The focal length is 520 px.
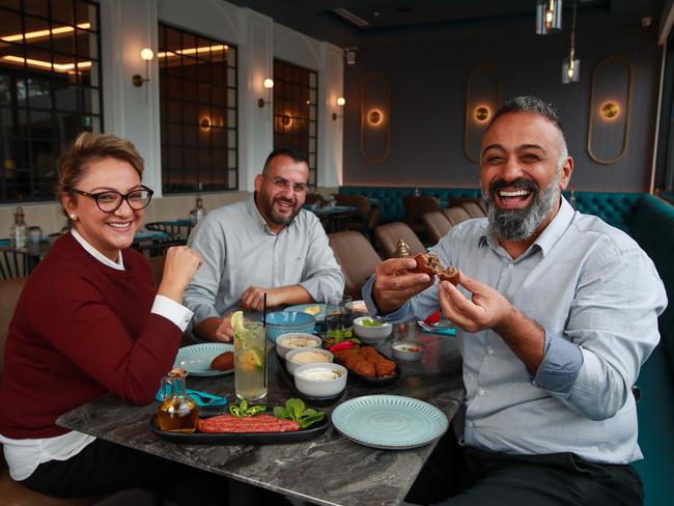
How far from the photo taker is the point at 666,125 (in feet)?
26.0

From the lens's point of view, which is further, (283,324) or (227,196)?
(227,196)

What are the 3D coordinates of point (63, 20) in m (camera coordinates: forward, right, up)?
(5.76, -3.03, 2.58)

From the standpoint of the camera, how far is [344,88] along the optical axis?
10398 mm

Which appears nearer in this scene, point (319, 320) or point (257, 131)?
point (319, 320)

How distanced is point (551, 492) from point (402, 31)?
9356 mm

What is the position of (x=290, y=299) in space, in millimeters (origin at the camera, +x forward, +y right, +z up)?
(2070, -184, -184)

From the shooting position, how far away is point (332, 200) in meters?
7.64

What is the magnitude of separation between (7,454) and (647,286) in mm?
1622

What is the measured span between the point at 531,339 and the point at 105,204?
3.61 feet

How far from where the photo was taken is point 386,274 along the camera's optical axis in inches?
55.7

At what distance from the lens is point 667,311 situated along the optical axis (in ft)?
7.22

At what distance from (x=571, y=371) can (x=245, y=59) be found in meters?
7.52

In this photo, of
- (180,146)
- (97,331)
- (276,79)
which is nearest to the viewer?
(97,331)

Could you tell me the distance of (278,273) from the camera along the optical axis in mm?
2393

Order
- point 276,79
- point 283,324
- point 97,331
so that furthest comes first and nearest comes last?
point 276,79 → point 283,324 → point 97,331

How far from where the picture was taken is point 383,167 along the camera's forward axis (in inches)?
404

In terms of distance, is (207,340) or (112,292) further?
(207,340)

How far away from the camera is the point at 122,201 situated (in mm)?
1380

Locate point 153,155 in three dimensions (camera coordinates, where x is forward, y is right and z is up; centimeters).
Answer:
(637, -224, 120)

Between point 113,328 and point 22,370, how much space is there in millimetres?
329

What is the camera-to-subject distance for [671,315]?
2.11 metres

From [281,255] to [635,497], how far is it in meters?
1.62
